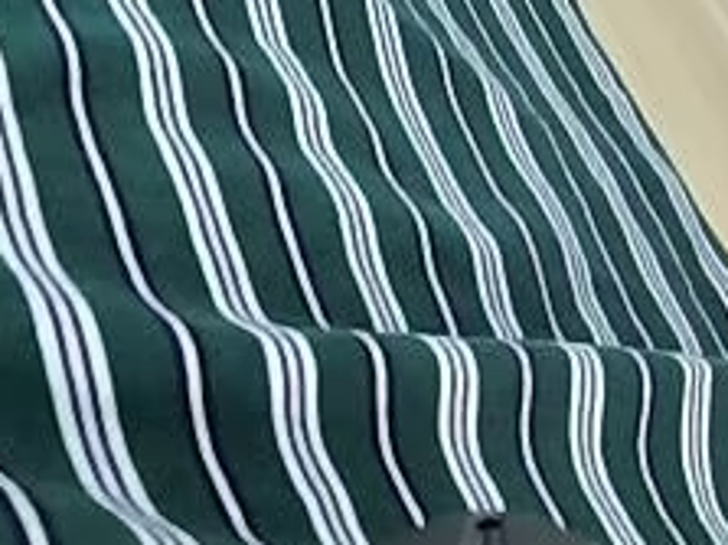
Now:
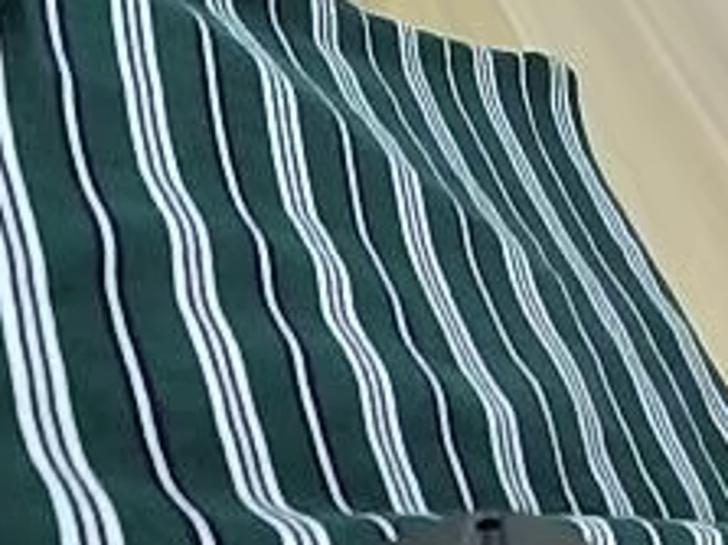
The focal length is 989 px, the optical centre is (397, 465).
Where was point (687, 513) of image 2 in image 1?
[673, 347]
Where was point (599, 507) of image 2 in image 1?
[585, 337]
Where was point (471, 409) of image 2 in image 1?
[455, 242]
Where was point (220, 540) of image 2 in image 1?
[200, 345]
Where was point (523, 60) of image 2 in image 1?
out of view
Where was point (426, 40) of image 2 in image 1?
out of view
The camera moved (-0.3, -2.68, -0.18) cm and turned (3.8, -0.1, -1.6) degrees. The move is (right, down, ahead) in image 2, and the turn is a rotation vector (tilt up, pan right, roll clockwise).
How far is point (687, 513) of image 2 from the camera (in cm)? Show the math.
Match in image 1: (673, 347)
Lens distortion: small
Corrected for the turn = (673, 347) rotated by (-3.8, 0.1, 1.6) degrees = (676, 421)
Disparity in y = 421 - 513 = -92 px
Pixels from centre = 421 - 465 = -44 px
Depth = (focal length * move down - pixels from centre * move ahead) / disparity = (989 * (-2.68) - (-44) * (-0.18)) / (-92) = (-2650.52 - 7.92) / (-92) = -2658.44 / (-92) = 28.9 cm
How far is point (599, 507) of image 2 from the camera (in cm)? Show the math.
Match in image 1: (585, 337)
Lens distortion: small
Corrected for the turn = (585, 337) rotated by (-3.8, 0.1, 1.6) degrees = (588, 408)
Disparity in y = 408 - 507 = -99 px
Pixels from centre = 408 - 465 = -57 px
Depth = (focal length * move down - pixels from centre * move ahead) / disparity = (989 * (-2.68) - (-57) * (-0.18)) / (-99) = (-2650.52 - 10.26) / (-99) = -2660.78 / (-99) = 26.9 cm
